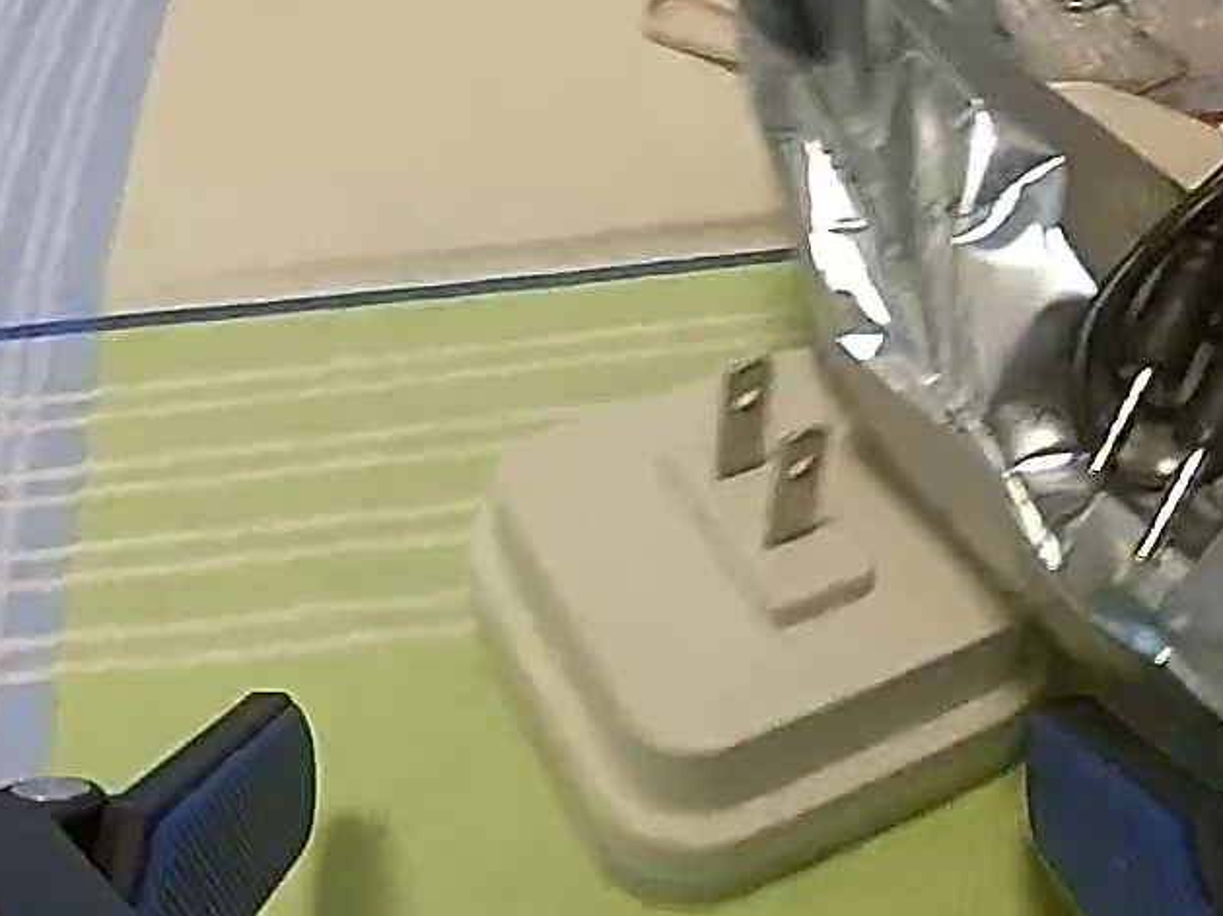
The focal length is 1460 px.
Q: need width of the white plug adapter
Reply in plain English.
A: The white plug adapter: about 0.054 m.
